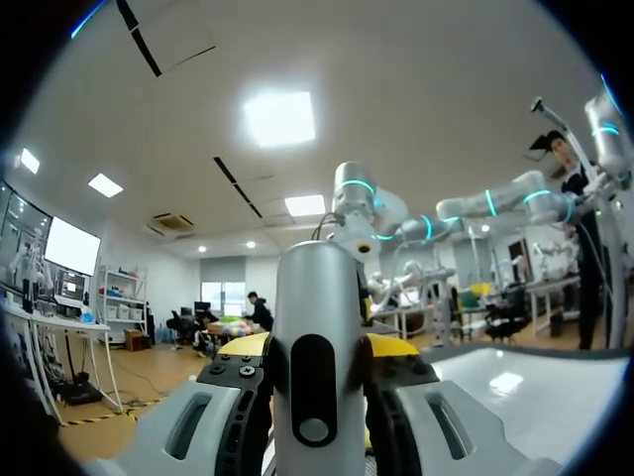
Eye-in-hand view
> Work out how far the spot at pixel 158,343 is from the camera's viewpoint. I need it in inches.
~129.3 inches.
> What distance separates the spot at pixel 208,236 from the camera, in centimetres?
~419.1 centimetres.
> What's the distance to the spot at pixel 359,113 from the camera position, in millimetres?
~1750 millimetres.
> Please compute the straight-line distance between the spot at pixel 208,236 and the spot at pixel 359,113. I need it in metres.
~3.938 metres.
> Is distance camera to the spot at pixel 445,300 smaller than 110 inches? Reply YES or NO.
YES.
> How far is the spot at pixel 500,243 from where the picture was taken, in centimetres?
~398.6 centimetres.
